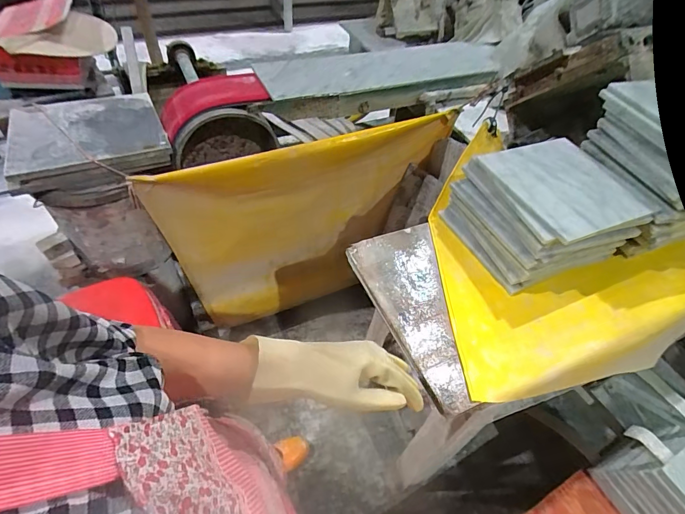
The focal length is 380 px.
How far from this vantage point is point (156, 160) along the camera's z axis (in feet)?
2.931

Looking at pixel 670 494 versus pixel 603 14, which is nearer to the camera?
pixel 670 494

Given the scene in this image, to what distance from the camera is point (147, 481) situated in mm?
174

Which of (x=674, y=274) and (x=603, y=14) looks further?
(x=603, y=14)

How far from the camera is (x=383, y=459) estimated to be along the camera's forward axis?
1.155 metres

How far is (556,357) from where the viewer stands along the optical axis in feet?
1.762

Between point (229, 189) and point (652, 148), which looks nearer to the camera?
point (652, 148)

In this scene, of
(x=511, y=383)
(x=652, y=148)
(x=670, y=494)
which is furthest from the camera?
(x=670, y=494)

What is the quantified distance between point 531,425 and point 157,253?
4.111 ft

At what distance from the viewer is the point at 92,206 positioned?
882 millimetres

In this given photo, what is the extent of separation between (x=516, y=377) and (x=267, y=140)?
0.838 metres

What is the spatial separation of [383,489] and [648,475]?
25.12 inches

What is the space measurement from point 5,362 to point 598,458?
1225 millimetres

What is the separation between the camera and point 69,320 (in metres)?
0.223

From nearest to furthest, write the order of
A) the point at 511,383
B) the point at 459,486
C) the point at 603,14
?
the point at 511,383 → the point at 603,14 → the point at 459,486

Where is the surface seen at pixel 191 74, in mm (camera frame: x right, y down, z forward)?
(-499, -603, 1261)

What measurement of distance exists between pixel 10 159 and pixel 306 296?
2.824ft

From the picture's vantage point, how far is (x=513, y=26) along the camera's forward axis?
126.3 cm

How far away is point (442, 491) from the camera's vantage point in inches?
43.74

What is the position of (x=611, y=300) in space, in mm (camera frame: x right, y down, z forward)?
(438, 71, 621)

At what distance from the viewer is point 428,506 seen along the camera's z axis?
1.078 m

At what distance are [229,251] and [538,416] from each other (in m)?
1.081

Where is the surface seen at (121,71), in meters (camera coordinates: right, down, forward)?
(-0.741, -0.621, 1.277)
